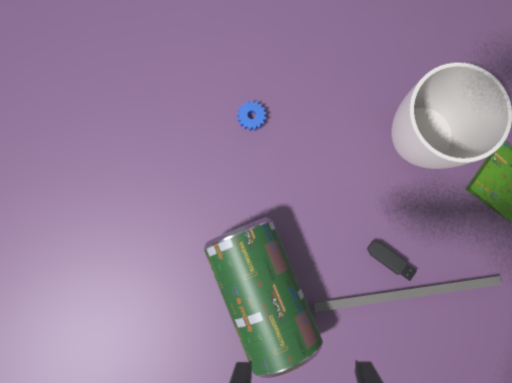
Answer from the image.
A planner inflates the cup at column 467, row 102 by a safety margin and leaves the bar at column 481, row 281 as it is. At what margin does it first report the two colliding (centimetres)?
~11.0 cm
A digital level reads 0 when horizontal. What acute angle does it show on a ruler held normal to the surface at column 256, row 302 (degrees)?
~81°
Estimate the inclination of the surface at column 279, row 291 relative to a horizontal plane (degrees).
~28°
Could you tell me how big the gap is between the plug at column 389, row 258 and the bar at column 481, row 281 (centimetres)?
~0.7 cm
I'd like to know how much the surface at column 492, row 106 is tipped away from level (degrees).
~89°
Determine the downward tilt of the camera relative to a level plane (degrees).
~84°
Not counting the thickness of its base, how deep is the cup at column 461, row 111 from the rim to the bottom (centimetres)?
~8.3 cm
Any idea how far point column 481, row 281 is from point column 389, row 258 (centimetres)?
~9.1 cm
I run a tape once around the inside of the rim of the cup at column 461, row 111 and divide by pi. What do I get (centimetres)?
~7.6 cm
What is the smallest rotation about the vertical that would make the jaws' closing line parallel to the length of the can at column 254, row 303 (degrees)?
~68°
